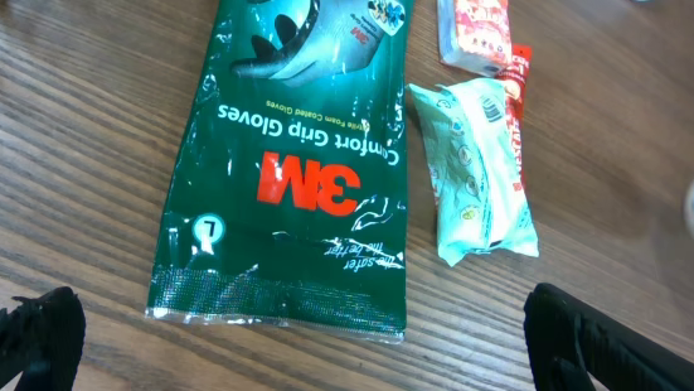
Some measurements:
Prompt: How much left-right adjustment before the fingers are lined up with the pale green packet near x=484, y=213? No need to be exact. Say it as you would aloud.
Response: right ten centimetres

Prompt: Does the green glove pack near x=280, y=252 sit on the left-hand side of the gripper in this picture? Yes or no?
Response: yes

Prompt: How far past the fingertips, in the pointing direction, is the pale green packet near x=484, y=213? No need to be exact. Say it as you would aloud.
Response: fourteen centimetres

